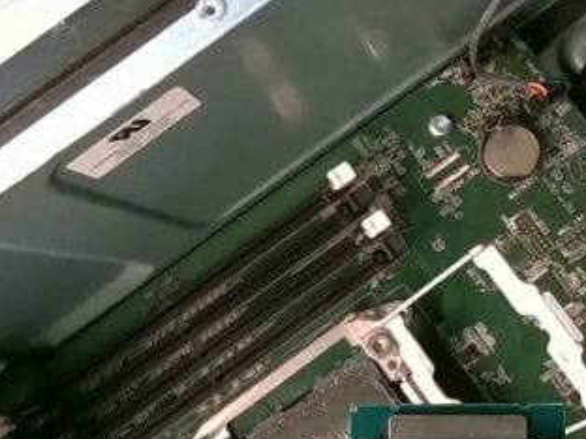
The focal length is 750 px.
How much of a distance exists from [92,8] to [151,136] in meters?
0.048

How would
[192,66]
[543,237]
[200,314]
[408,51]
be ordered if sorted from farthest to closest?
[200,314] > [543,237] > [408,51] > [192,66]

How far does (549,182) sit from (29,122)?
0.607ft

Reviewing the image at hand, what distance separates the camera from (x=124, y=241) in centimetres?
23.2

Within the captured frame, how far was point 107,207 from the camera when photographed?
201 millimetres

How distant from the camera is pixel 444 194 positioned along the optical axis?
26.5cm

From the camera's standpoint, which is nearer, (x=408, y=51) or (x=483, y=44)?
(x=408, y=51)

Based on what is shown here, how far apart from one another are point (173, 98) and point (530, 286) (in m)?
0.150

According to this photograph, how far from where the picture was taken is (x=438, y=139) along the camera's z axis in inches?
10.52

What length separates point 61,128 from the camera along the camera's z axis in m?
0.133

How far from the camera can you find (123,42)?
13.2 centimetres

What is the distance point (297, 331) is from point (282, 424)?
3.3 centimetres

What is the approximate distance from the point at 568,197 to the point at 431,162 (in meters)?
0.051

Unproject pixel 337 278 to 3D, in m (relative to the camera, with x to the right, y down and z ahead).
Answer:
(0.016, 0.021, 0.267)

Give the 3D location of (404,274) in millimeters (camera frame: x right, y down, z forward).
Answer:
(40, 20, 264)

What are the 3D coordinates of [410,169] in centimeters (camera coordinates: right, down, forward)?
(4.3, -1.8, 26.8)

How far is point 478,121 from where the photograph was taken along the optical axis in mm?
265

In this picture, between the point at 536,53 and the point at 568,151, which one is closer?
the point at 568,151

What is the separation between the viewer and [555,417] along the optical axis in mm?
150

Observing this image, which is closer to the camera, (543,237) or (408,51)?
(408,51)

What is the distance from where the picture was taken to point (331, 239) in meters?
0.268

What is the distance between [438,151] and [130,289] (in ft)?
0.399

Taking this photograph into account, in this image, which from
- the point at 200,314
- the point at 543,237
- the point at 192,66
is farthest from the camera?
the point at 200,314
